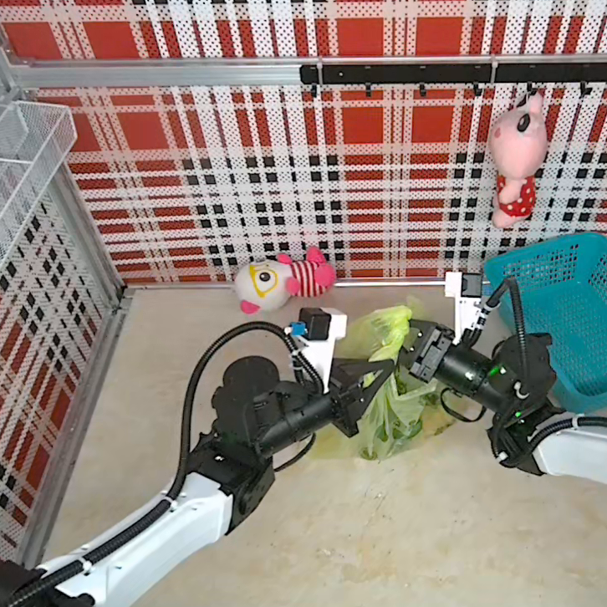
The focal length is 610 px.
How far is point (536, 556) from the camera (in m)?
0.89
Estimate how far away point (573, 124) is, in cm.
101.2
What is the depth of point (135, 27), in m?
0.88
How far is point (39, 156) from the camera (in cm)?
82.4
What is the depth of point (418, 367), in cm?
74.3
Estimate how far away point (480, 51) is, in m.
0.91
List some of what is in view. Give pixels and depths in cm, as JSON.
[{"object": "pink hanging plush toy", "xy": [516, 139], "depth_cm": 92.3}, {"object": "black hook rail", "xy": [582, 74], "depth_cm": 89.4}]
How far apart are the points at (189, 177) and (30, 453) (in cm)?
53.4
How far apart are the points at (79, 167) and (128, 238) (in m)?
0.17
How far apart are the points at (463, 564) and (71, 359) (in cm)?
78.7
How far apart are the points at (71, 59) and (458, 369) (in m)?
0.74
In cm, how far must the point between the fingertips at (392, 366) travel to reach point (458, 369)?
8.2
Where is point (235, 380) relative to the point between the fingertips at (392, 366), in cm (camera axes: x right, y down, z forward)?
-16.1, 0.9, -14.5
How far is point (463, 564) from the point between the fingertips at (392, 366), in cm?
33.4
